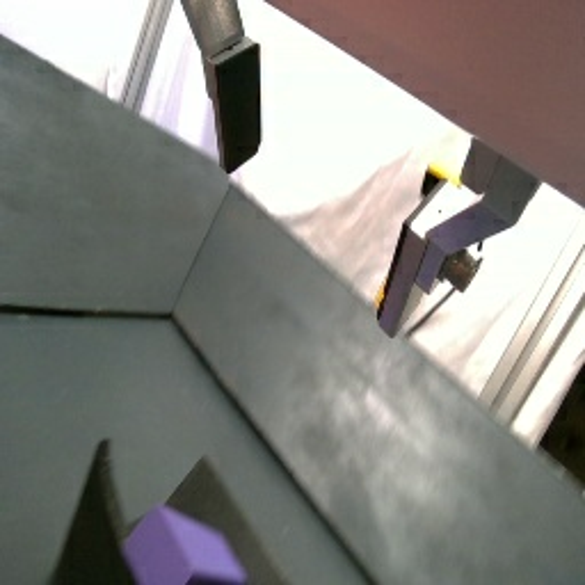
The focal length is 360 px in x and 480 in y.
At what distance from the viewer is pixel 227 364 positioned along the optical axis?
0.449 meters

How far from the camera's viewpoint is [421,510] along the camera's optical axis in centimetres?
36.1

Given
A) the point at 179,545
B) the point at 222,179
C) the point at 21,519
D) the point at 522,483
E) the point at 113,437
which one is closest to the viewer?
the point at 179,545

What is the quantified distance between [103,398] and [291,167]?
0.433m

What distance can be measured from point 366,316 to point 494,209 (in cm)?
36.1

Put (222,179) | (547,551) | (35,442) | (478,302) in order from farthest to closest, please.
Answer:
(222,179) > (478,302) > (547,551) > (35,442)

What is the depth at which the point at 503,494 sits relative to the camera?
0.366m

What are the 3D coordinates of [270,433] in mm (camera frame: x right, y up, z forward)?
(-17, -117, 404)

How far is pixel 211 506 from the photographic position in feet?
0.877

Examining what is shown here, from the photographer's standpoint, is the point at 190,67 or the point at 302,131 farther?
the point at 190,67

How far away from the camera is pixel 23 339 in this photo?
32.3 cm

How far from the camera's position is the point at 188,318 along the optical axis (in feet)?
1.596

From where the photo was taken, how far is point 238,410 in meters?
0.430

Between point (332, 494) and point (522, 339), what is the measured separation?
29.6 centimetres

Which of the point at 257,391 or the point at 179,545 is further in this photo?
the point at 257,391

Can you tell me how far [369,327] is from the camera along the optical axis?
18.57 inches

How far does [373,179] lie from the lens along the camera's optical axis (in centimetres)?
57.5

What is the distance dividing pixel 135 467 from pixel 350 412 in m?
0.233

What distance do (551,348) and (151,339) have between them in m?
0.496

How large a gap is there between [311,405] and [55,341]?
27.2cm

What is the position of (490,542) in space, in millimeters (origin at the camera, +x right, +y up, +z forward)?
(199, -181, 345)

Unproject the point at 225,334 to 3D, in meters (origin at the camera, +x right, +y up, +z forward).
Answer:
(-0.080, -0.039, 0.471)
